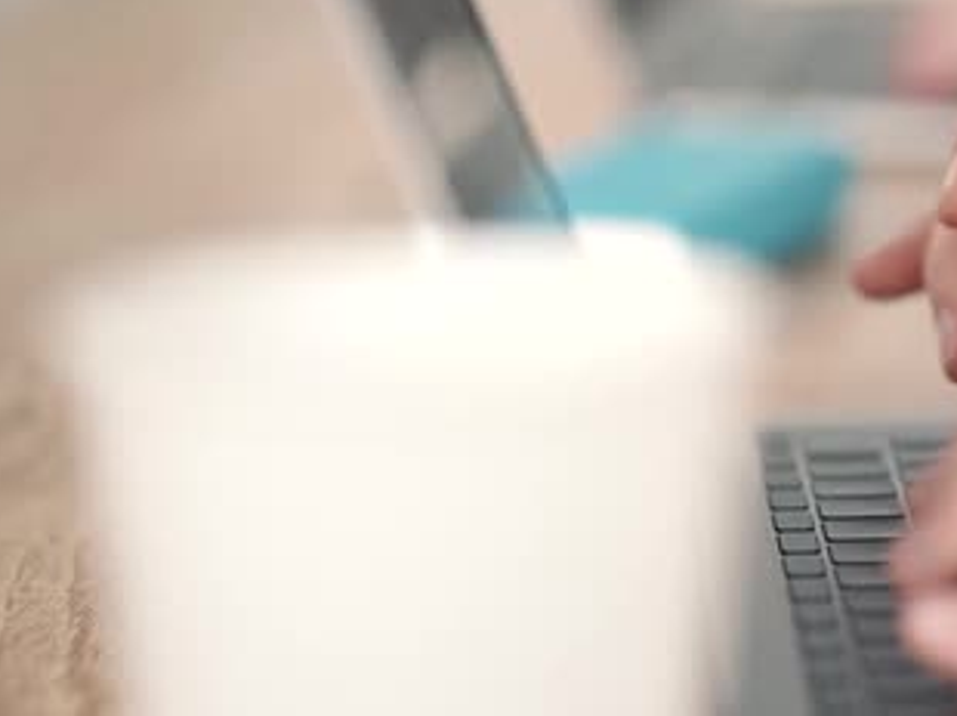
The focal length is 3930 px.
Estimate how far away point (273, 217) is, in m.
1.31
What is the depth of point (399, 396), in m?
0.78
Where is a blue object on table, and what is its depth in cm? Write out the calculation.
Pixel: (714, 183)
Opposite edges: (557, 168), (841, 195)
Apparent size = √((841 − 557)² + (195 − 168)²) = 285 px
Real size ≈ 9.0 cm
Depth = focal length × real size / apparent size = 3930 × 9.0 / 285 = 124.1 cm
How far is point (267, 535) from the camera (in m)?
0.80
